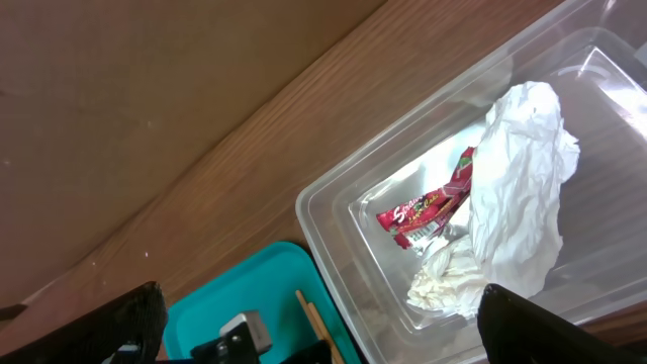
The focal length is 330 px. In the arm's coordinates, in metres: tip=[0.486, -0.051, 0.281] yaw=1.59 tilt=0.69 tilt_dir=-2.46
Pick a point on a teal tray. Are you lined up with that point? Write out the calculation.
Teal tray: at (257, 286)
Where the gripper would land if lowered vertically: (440, 237)
Error right in the picture ≈ -0.246 m
Error up in the picture ≈ -0.078 m
Picture right, in the arm's axes = (cos(yaw), sin(yaw)) = (cos(1.59), sin(1.59)) = (-0.019, 1.000)
Picture up, in the arm's axes = (-sin(yaw), cos(yaw)) = (-1.000, -0.019)
Move = error right · picture right + error up · picture up = -0.246 · (-0.019, 1.000) + (-0.078) · (-1.000, -0.019) = (0.083, -0.245) m
Target = tip + move = (0.486, -0.051) + (0.083, -0.245) = (0.569, -0.296) m
Distance to move = √(0.083² + (-0.245)²) = 0.259 m
Lined up (within 0.02 m)? 0.259 ≥ 0.02, so no
